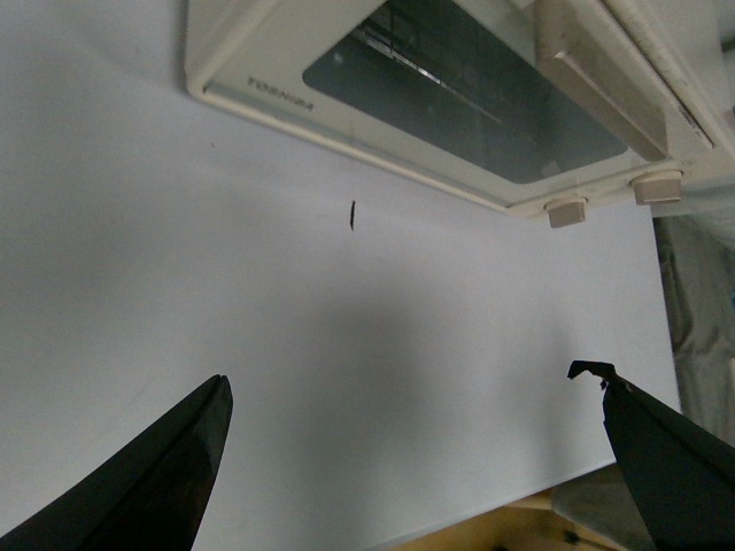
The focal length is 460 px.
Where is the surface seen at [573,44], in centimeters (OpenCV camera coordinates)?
(8.0, -9.2, 17.6)

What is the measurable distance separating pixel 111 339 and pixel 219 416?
15.5 cm

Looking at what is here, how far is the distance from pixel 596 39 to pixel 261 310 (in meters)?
0.214

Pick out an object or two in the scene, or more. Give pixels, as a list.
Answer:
- oven (461, 103)

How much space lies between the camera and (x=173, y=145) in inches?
9.99

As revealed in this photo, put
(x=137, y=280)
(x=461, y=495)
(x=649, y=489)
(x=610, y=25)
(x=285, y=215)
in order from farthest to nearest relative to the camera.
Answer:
(x=461, y=495) > (x=285, y=215) > (x=137, y=280) > (x=610, y=25) > (x=649, y=489)

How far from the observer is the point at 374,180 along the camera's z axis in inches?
14.05

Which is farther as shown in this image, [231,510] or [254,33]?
[231,510]

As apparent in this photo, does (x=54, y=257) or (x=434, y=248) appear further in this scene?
(x=434, y=248)

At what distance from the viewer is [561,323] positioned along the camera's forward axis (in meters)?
0.530

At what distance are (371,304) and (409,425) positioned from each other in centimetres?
9.4

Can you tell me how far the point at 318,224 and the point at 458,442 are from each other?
0.689ft

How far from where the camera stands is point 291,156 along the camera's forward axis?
306 millimetres

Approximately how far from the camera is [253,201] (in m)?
0.282

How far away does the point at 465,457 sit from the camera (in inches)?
14.77

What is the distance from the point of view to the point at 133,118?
0.242 m

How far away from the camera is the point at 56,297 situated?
0.207 meters

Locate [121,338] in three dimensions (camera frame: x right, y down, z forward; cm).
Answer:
(-11.9, 2.7, 22.1)
